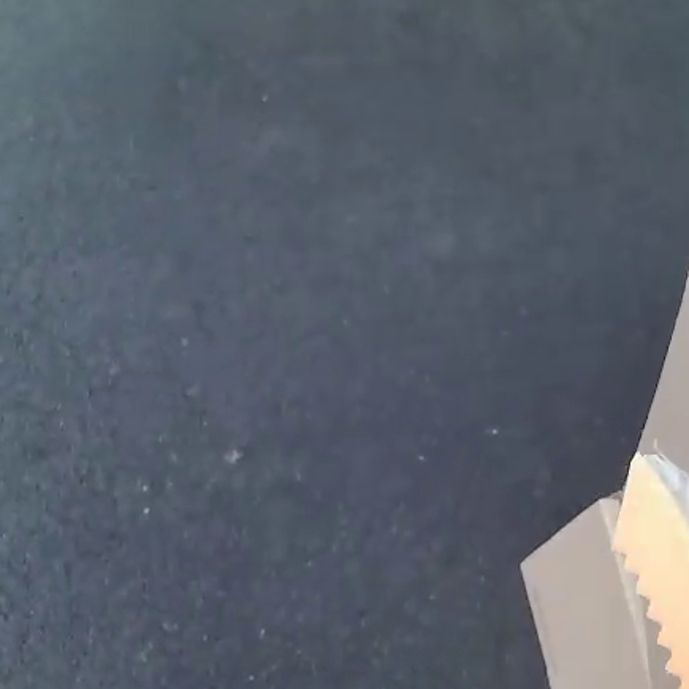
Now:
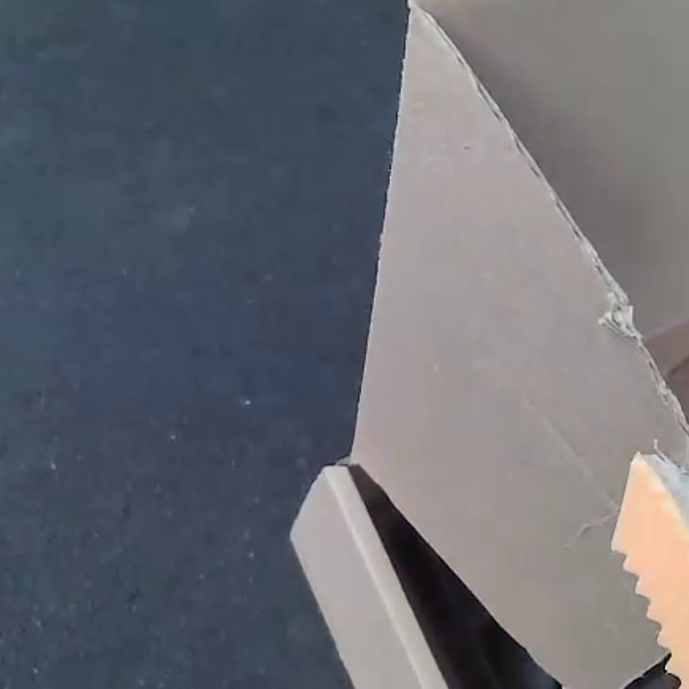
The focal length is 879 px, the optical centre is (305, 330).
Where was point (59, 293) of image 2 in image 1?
[318, 304]
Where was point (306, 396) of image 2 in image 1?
[550, 432]
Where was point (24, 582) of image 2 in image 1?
[254, 586]
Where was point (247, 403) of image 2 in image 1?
[496, 432]
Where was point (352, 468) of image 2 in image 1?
[621, 502]
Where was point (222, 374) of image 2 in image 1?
[474, 402]
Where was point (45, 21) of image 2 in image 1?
[304, 29]
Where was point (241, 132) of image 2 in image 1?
[501, 166]
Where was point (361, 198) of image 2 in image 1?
[611, 245]
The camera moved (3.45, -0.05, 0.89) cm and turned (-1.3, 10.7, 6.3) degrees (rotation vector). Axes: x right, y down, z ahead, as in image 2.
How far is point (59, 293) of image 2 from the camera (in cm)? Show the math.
Same point in image 1: (318, 304)
Lens distortion: too large to triangulate
Estimated depth ≈ 32.1 cm
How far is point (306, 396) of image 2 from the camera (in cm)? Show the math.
Same point in image 1: (550, 432)
Lens distortion: too large to triangulate
Estimated depth ≈ 31.8 cm
